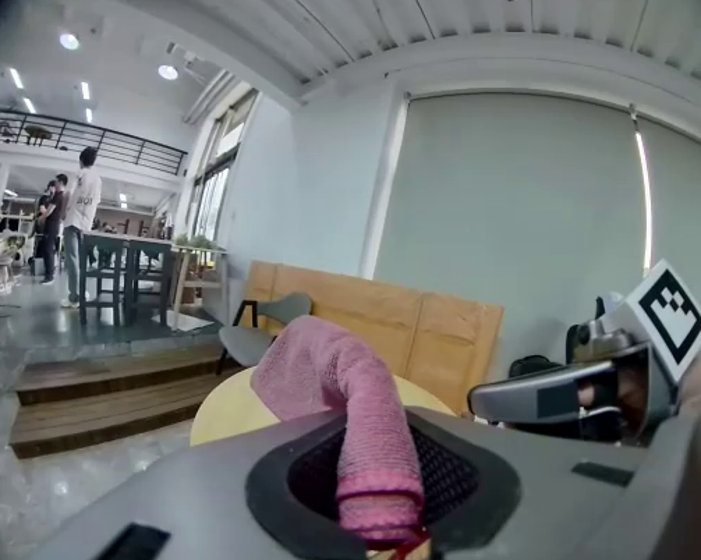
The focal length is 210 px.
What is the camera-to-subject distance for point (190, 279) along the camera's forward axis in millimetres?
1903

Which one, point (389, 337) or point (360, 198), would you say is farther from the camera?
point (360, 198)

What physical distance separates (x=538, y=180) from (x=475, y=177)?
1.318 feet

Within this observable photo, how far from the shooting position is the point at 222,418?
1.074 feet

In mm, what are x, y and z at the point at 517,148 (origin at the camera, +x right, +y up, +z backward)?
(1058, 899, -1014)

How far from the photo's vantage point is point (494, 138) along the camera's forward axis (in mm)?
1103

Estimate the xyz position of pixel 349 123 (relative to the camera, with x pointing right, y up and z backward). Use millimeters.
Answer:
(-38, 1342, -1594)

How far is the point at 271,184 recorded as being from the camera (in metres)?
2.114

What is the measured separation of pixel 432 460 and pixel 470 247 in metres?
1.334

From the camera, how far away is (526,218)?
0.986 meters

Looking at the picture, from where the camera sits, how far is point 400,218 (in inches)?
56.14

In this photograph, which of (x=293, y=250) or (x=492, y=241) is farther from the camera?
(x=293, y=250)

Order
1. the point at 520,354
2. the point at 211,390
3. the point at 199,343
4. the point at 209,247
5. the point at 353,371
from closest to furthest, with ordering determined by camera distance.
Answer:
the point at 353,371
the point at 520,354
the point at 211,390
the point at 199,343
the point at 209,247

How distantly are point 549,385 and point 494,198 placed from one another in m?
1.395

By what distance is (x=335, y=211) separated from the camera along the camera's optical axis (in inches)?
61.22

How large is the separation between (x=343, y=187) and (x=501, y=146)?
114.6 cm

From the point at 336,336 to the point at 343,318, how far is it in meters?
1.229

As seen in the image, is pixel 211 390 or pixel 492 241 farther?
pixel 211 390

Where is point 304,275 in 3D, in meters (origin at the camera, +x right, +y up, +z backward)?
(-0.348, 0.039, -1.581)

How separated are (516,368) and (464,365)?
0.360 m

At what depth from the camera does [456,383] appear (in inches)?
35.93

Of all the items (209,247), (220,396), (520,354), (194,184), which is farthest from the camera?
(194,184)

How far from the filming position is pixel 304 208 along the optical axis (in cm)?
175.3
